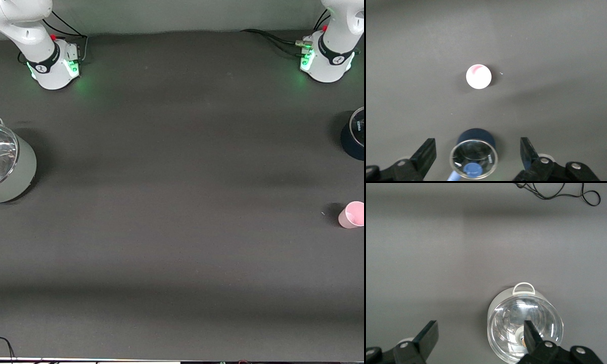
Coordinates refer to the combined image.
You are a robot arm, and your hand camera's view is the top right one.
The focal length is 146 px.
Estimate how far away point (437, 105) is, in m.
0.554
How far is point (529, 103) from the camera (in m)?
0.553
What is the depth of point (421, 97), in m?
0.544
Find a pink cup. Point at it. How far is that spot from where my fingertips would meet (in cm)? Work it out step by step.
Where the fingertips would meet: pixel (478, 147), depth: about 16.4 cm
Pink cup: pixel (478, 76), depth: about 44.9 cm
Forward = object depth - fingertip depth = 44.9 - 16.4 = 28.5 cm
Right of the fingertips: about -1.8 cm
Down from the fingertips: about -10.9 cm
Distance = sqrt(forward^2 + right^2 + down^2) = sqrt(28.5^2 + (-1.8)^2 + (-10.9)^2) = 30.6 cm
